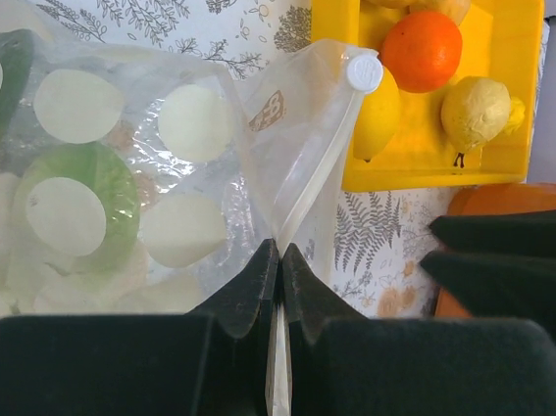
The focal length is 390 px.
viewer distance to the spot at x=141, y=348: 1.3 in.
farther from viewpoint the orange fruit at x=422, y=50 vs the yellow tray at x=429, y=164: The yellow tray.
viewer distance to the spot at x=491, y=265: 7.2 in.
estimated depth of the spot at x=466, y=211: 19.8 in.
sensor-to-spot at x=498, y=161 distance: 21.2 in.
